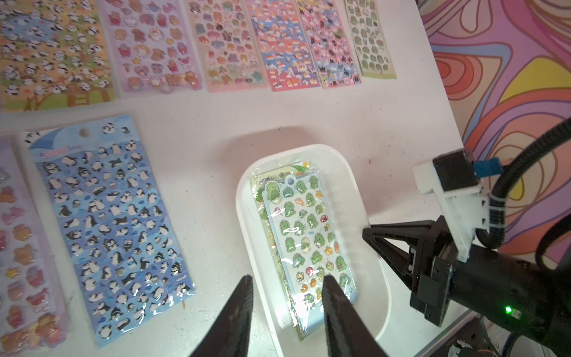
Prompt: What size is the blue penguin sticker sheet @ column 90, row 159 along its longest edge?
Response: I'd put the blue penguin sticker sheet @ column 90, row 159 at 221 mm.

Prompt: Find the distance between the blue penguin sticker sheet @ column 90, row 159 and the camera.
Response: Close to 226 mm.

